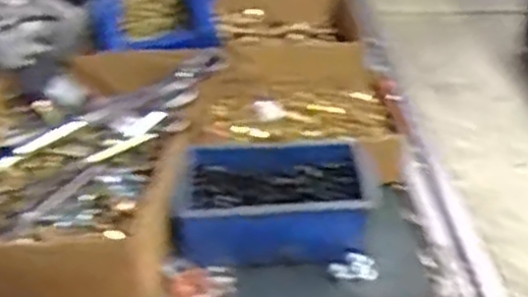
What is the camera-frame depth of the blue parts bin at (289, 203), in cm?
58.7
